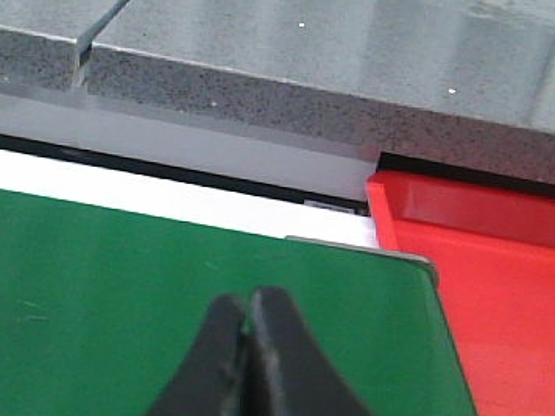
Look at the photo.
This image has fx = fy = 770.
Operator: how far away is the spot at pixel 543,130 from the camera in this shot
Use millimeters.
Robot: About 528 millimeters.
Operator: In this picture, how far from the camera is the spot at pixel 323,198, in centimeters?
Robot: About 57.5 centimeters.
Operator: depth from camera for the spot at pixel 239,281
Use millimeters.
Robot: About 345 millimeters.
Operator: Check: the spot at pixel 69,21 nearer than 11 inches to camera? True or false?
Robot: False.
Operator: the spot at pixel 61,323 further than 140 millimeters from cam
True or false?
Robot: True.
